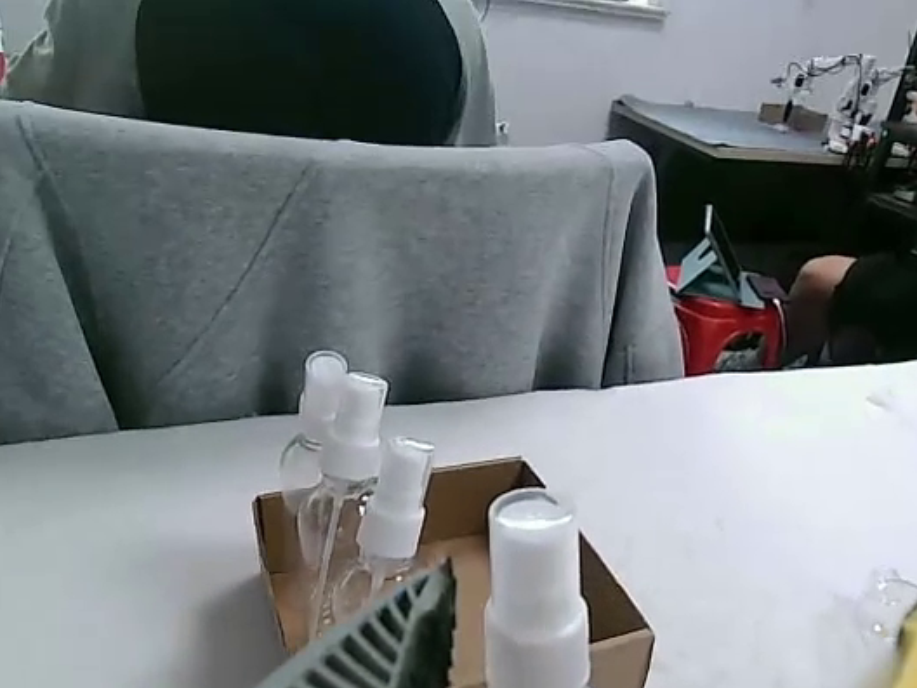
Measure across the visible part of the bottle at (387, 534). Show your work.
True size ≈ 2.3 cm
Edge pixels: (362, 525), (417, 545)
Apparent size = √((417 − 362)² + (545 − 525)²) = 59 px
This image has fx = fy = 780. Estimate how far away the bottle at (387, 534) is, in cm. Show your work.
Distance = focal length × true size / apparent size = 780 × 2.3 / 59 = 30.4 cm
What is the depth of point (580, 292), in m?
0.673
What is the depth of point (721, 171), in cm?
237.4
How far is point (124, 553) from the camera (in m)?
0.451
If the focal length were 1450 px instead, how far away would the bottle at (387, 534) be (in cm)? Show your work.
Distance = focal length × true size / apparent size = 1450 × 2.3 / 59 = 56.5 cm
